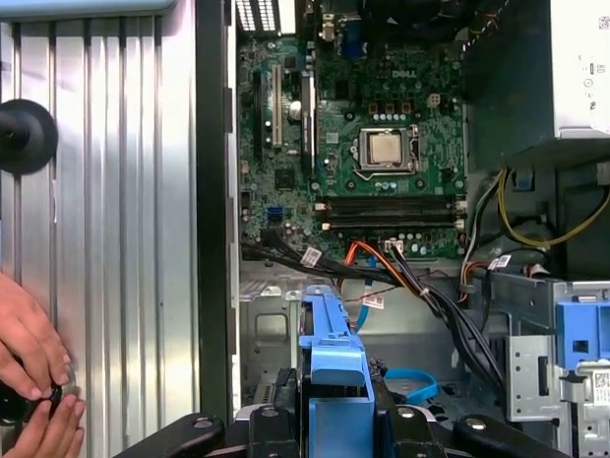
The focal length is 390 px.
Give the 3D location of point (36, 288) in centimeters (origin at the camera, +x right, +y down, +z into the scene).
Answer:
(-30.1, 6.6, 43.3)

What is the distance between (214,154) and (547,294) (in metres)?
0.260

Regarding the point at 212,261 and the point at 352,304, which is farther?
the point at 352,304

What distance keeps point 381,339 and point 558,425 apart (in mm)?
188

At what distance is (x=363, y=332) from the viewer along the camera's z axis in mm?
435

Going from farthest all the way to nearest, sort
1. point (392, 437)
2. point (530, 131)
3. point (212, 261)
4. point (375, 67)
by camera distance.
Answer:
point (375, 67) → point (530, 131) → point (212, 261) → point (392, 437)

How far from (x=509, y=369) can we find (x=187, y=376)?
32.5 cm

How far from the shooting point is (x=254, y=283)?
386 millimetres

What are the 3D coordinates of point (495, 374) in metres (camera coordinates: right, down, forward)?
(0.155, 0.119, 0.313)

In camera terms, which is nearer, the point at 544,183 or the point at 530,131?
the point at 530,131

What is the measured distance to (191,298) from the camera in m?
0.433

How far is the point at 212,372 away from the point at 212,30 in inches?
9.17

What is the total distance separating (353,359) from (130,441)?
0.417 metres

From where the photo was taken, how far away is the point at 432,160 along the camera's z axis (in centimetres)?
42.4

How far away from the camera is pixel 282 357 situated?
428mm

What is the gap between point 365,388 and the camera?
0.136 metres

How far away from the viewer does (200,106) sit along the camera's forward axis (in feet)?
0.867

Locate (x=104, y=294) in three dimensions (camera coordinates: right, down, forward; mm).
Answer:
(-225, 73, 436)

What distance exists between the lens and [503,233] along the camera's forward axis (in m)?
0.426

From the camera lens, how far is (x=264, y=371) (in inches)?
16.78

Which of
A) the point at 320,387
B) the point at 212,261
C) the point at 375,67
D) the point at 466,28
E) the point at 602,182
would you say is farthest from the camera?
the point at 375,67

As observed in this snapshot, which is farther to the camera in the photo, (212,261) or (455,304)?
(455,304)

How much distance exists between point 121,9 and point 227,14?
212 mm
